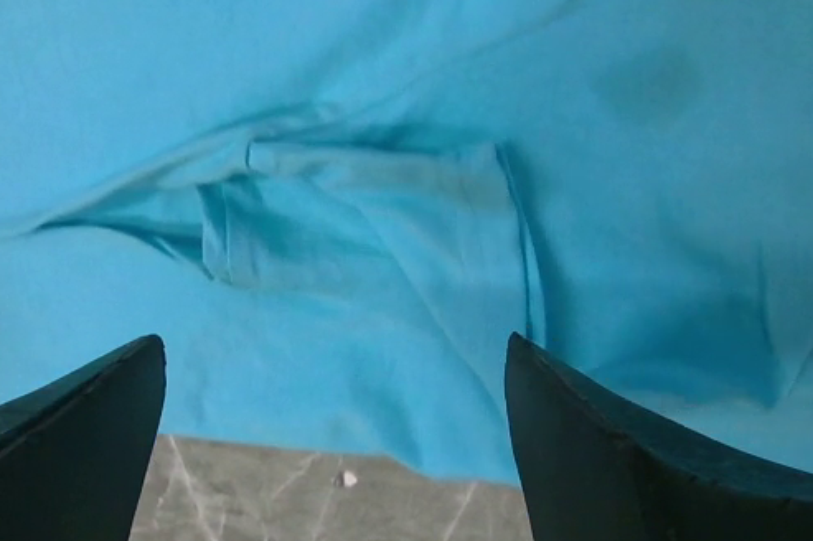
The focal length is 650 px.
**Question:** How far left/right must the TCP travel to sit in line with the cloth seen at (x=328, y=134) in mm?
**Answer:** left: 4

**Question:** Estimate how much forward motion is left before the fingertips draw level with the cloth. Answer in mm.
**Answer:** 92

